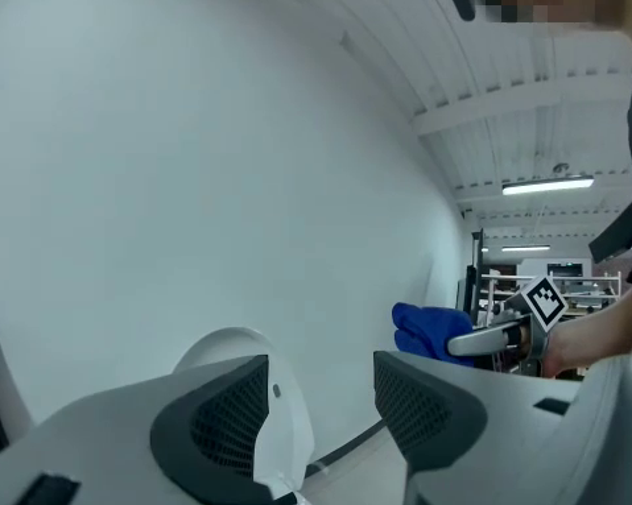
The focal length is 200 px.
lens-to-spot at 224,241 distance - 47.4 centimetres
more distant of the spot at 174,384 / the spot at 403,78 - The spot at 403,78
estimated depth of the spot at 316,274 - 64.8 centimetres
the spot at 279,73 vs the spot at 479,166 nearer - The spot at 279,73
